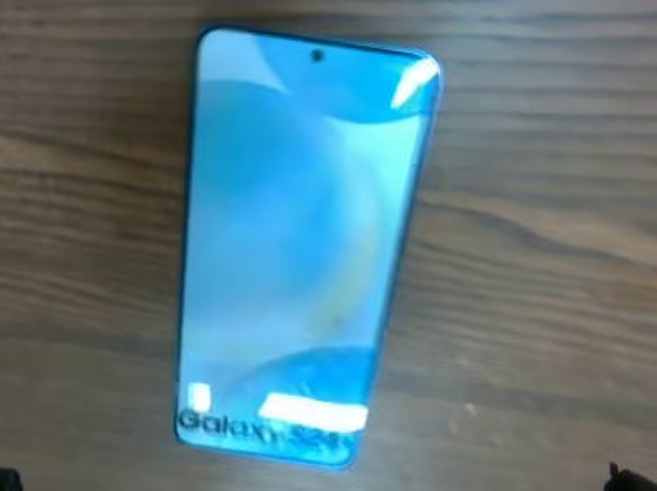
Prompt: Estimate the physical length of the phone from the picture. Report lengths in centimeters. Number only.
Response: 15.1

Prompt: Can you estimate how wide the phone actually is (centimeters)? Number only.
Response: 7.3

